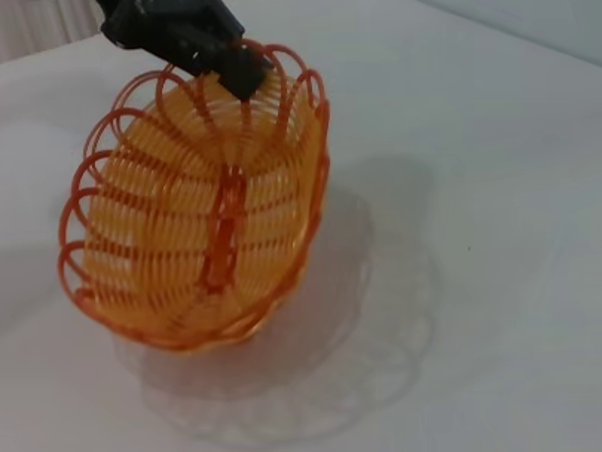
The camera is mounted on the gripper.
1. Let me know the depth of the surface at (581, 152). Use meters. No need to be exact.
approximately 0.52 m
2. Is the surface at (592, 423) farther from the camera than the surface at (234, 202), or is it the other way around?
the surface at (234, 202)
3. How far is the surface at (247, 366) from where the picture was taken in meters? No need to be exact.
approximately 0.40 m
4. Work out how much farther the surface at (448, 11) lies from the camera than the surface at (158, 40) does. Use meters. No need to be exact.
approximately 0.31 m
5. Determine the distance from the surface at (592, 423) to the surface at (448, 11). Use meters. No need to be exact.
approximately 0.48 m
6. Estimate depth: the surface at (185, 400). Use meters. No need to be exact.
approximately 0.38 m
7. What's the as-the-crow-flies distance from the surface at (185, 400) to the surface at (247, 366) in meters? No need to be exact.
approximately 0.03 m
